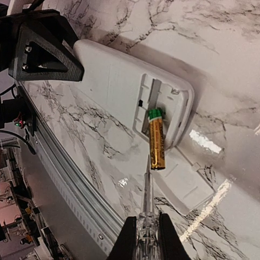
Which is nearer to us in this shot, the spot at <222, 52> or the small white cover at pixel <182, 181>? spot at <222, 52>
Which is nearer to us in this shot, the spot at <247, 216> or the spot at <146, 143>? spot at <247, 216>
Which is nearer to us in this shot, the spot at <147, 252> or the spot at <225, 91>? spot at <147, 252>
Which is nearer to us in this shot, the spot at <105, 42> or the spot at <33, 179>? spot at <105, 42>
